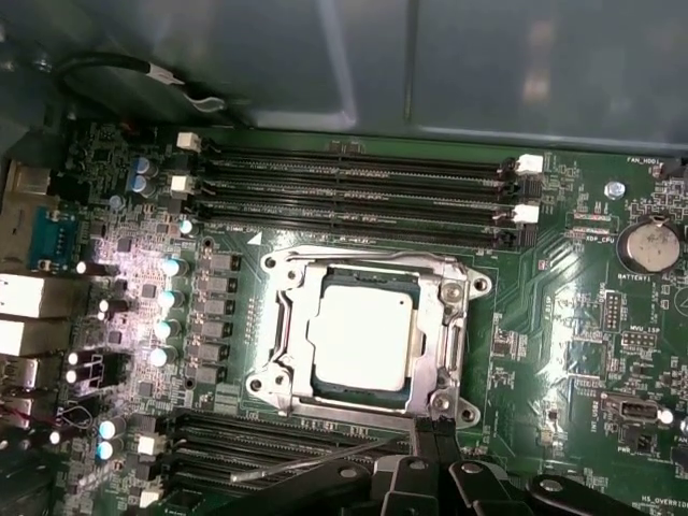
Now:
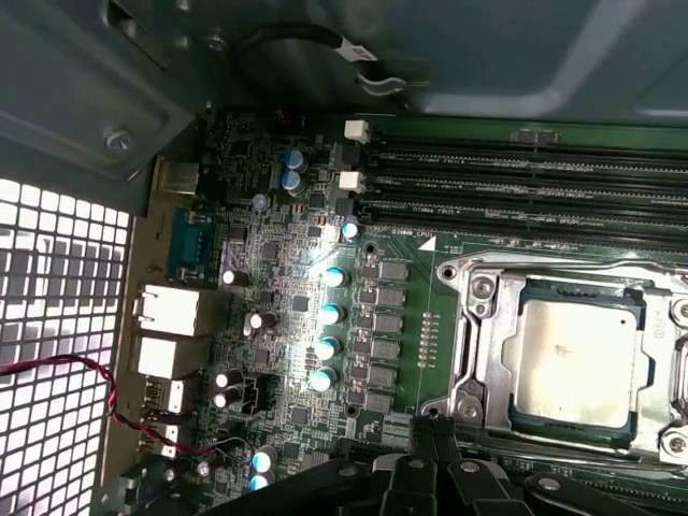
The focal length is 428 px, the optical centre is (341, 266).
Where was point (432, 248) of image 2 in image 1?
[259, 242]
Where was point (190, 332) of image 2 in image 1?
[36, 315]
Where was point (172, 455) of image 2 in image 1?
[26, 426]
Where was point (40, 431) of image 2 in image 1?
out of view
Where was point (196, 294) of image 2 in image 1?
[41, 280]
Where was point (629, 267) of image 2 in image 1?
[410, 257]
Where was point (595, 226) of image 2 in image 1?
[388, 223]
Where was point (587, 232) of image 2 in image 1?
[381, 228]
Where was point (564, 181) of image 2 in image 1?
[365, 185]
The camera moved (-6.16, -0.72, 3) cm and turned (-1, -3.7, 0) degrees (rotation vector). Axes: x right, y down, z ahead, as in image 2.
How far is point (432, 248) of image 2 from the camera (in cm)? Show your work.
Same point in image 1: (259, 242)
Lens distortion: small
Without the rotation = (259, 242) rotated by (1, 3.7, 0) degrees = (287, 235)
Shift in x = 287 - 432 = -145 px
Pixels from centre = 287 - 341 = -54 px
Depth = (focal length × move right - pixels from centre × move ahead) / shift = (428 × (-6.16) - (-54) × 3) / (-145) = (-2636.48 - (-162)) / (-145) = -2474.48 / (-145) = 17.1 cm
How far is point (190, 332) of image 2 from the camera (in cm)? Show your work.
Same point in image 1: (36, 315)
Lens distortion: small
Without the rotation = (36, 315) rotated by (1, 3.7, 0) degrees = (76, 306)
Shift in x = 76 - 190 = -114 px
Pixels from centre = 76 - 341 = -265 px
Depth = (focal length × move right - pixels from centre × move ahead) / shift = (428 × (-6.16) - (-265) × 3) / (-114) = (-2636.48 - (-795)) / (-114) = -1841.48 / (-114) = 16.2 cm
